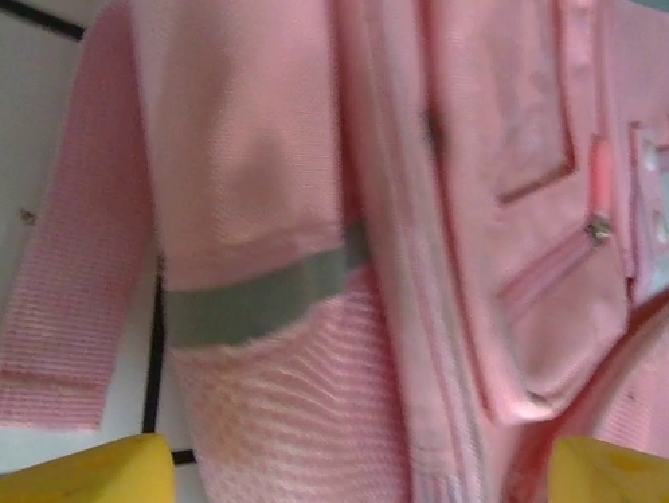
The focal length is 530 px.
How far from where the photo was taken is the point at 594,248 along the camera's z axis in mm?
189

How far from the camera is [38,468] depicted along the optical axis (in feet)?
0.25

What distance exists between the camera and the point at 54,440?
119mm

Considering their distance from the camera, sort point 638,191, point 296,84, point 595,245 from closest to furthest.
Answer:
point 296,84 < point 595,245 < point 638,191

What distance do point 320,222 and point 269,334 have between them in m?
0.02

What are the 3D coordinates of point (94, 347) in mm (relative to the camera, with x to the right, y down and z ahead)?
(-56, 23, 126)

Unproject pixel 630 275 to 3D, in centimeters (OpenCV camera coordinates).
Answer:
(12.4, 1.0, 21.7)

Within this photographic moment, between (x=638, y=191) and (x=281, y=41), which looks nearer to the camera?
(x=281, y=41)

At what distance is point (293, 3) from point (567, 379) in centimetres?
12.9

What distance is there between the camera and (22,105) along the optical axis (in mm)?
118

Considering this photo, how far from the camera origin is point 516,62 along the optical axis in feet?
0.52

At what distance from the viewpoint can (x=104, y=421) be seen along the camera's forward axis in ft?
0.41

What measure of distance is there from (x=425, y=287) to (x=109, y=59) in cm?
9.3

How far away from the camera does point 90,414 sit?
124 millimetres

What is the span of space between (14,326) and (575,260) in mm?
162

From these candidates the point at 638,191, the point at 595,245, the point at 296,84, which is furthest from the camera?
the point at 638,191

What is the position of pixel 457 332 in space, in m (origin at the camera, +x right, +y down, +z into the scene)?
(0.030, 0.020, 0.127)

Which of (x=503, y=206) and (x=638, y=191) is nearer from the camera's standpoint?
(x=503, y=206)

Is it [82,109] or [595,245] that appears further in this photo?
[595,245]

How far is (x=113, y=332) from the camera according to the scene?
0.13 metres

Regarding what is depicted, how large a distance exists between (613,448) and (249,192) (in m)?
0.07

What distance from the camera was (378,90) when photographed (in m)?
0.11

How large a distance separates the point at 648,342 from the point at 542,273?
0.276 ft
